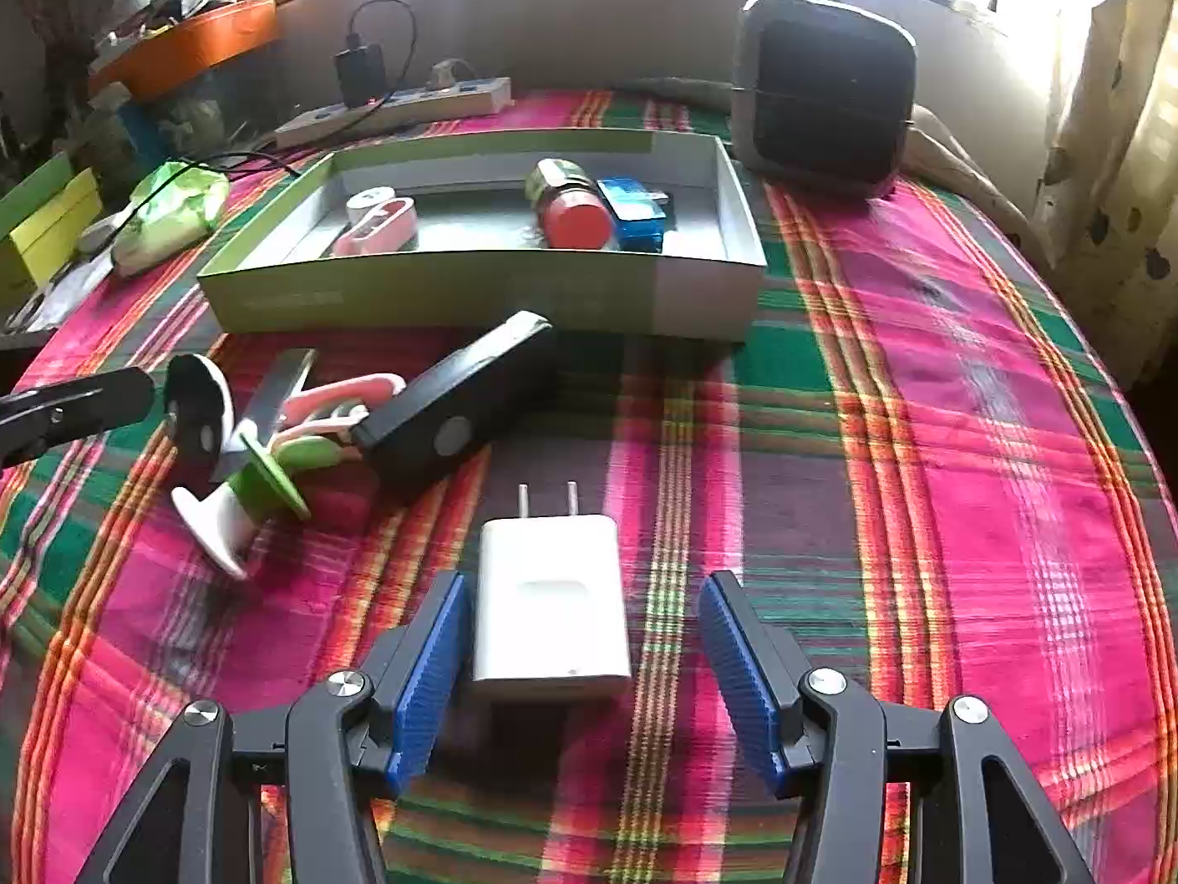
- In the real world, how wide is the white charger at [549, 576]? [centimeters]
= 3.1
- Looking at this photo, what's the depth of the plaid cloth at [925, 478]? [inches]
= 5.7
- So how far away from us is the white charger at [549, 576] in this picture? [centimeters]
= 10.9
